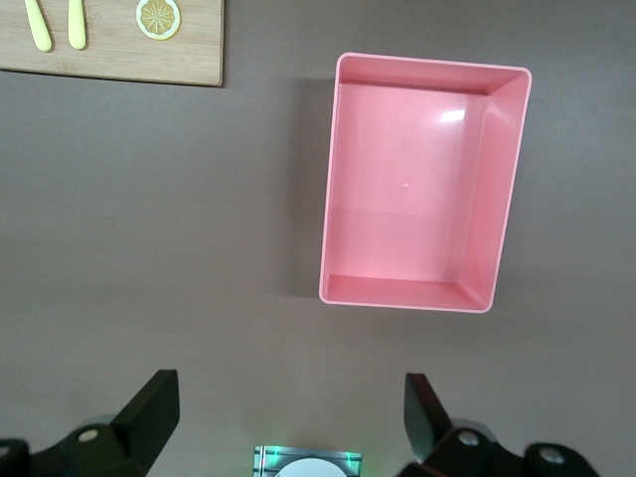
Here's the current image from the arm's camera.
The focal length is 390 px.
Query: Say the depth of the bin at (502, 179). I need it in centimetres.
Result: 50.0
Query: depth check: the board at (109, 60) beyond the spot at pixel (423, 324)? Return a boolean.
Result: false
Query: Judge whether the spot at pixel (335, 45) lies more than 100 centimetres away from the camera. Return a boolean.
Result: false
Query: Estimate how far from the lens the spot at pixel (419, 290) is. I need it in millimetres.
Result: 582
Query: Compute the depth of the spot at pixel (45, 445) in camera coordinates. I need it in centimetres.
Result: 68.1
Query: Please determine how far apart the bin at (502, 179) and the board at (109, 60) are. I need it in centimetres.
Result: 56.1
